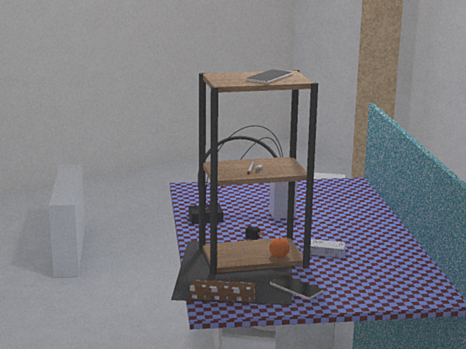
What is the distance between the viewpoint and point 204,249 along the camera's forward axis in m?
2.624

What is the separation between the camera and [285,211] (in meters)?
2.912

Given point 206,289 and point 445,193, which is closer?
point 206,289

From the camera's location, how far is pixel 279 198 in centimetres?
289.2

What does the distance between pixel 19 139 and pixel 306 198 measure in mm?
3286

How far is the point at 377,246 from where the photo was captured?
2.698 meters

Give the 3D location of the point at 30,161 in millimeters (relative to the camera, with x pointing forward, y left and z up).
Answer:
(5415, 1331, 84)

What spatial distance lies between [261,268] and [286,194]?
1.439ft

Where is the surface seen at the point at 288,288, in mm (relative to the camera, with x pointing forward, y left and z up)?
(2385, -161, -329)

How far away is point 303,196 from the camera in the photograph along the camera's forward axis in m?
3.132

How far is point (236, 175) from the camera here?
96.24 inches

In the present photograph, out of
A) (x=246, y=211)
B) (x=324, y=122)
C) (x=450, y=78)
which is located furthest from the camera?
(x=324, y=122)

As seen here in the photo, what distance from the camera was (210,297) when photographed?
2.322m

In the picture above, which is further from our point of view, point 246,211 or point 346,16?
point 346,16

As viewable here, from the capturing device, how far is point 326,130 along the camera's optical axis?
20.701 ft

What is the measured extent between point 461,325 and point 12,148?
3.648 meters

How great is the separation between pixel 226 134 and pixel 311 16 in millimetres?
1097
